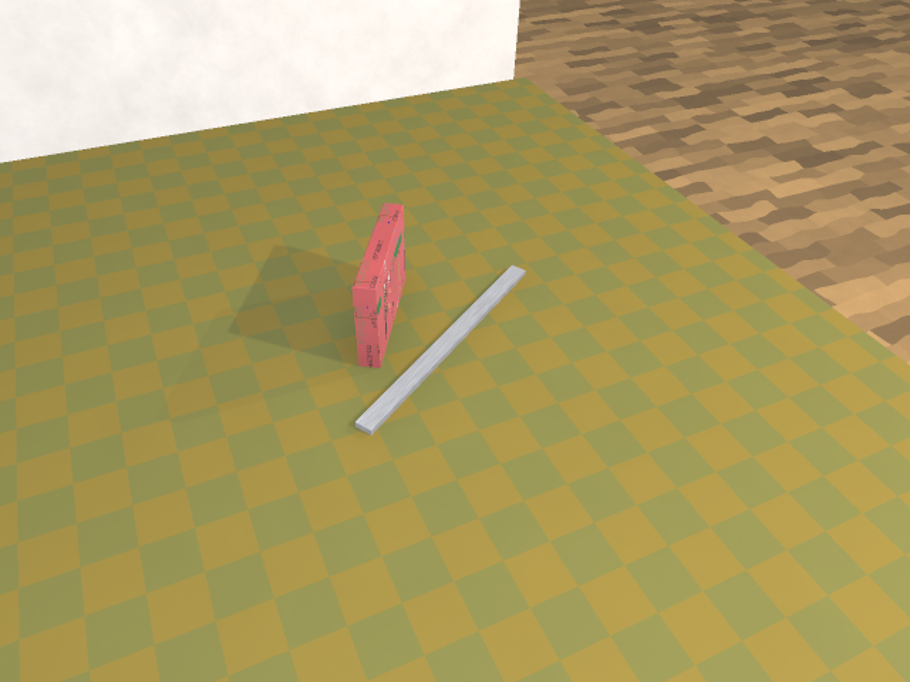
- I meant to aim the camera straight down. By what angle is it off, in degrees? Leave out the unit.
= 48
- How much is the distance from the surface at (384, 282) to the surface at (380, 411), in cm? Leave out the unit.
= 9.7
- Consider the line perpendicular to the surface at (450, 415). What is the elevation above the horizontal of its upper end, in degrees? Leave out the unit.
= 90
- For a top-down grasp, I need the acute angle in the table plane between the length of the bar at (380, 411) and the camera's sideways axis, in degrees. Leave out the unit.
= 58
